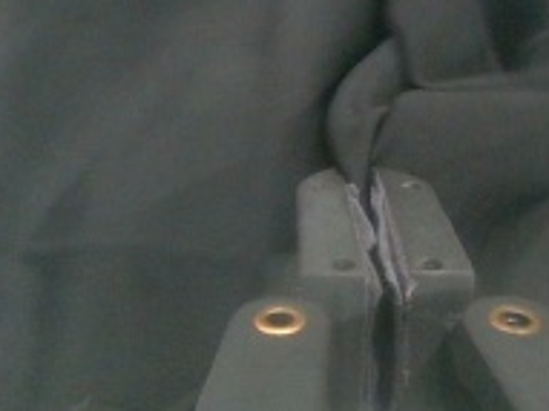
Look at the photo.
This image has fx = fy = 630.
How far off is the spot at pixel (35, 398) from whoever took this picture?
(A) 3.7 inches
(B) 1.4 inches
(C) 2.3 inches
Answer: (A)
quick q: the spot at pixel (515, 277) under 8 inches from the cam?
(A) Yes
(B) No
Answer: (A)
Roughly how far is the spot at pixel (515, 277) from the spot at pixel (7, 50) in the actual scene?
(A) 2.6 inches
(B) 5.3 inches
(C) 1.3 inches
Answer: (B)
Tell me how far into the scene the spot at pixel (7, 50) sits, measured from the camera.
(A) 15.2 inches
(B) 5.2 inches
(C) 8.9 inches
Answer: (B)
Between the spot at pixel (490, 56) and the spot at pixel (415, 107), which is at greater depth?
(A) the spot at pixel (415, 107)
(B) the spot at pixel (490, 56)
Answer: (B)
